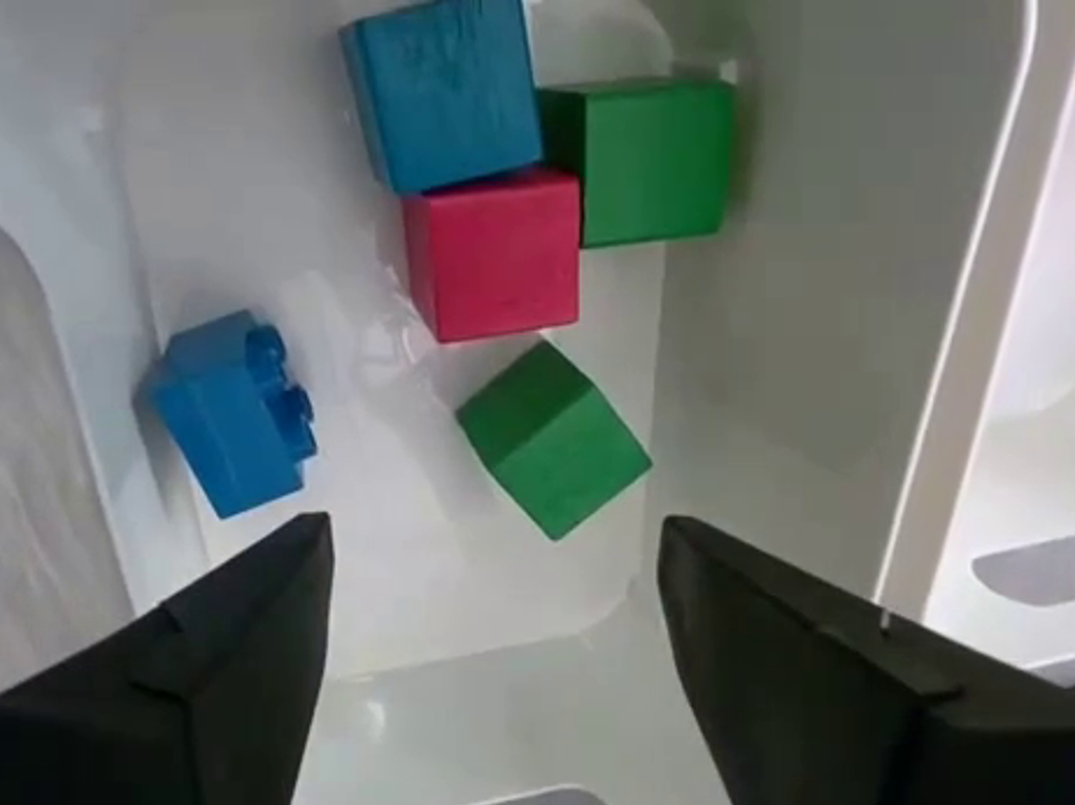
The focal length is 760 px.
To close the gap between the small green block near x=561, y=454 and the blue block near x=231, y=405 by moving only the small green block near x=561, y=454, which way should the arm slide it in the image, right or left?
left
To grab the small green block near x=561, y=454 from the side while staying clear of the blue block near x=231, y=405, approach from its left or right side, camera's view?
right
